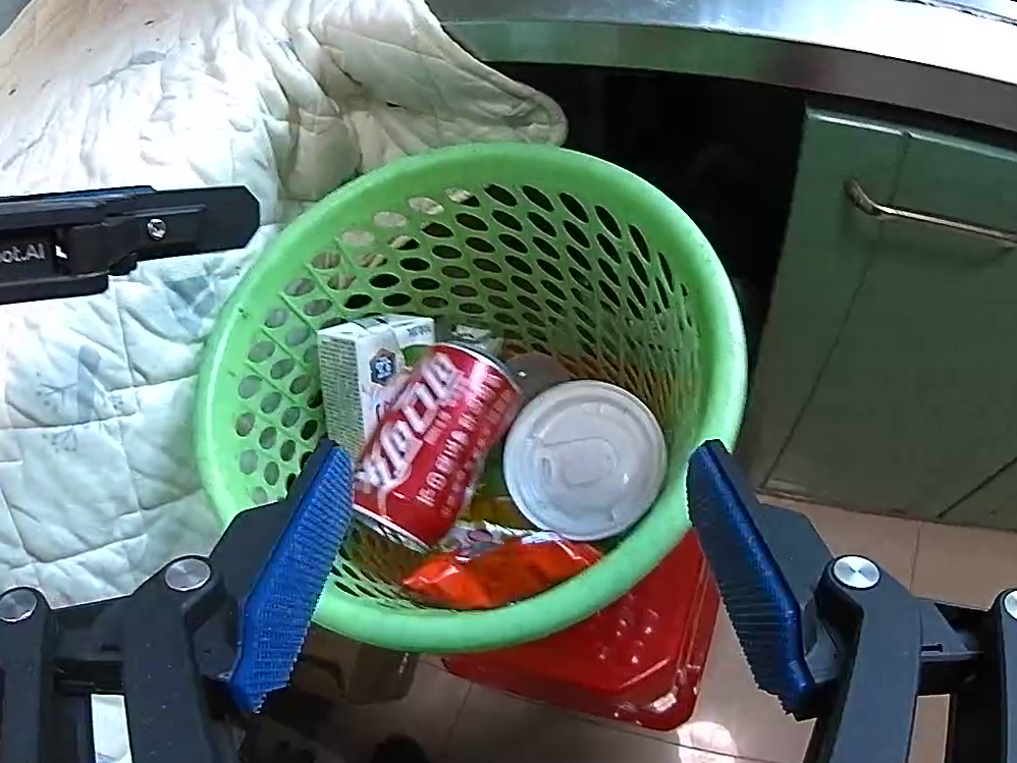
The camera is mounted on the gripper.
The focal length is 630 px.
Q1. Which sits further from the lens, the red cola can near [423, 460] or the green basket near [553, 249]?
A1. The green basket.

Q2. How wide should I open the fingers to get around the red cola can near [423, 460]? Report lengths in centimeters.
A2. 6.1 cm, roughly.

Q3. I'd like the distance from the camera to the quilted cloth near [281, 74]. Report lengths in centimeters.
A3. Its depth is about 36.8 cm.

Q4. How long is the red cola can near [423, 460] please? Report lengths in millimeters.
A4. Maybe 112 mm.

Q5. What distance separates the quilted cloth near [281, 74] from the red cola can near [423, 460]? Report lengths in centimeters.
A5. Around 25.5 cm.

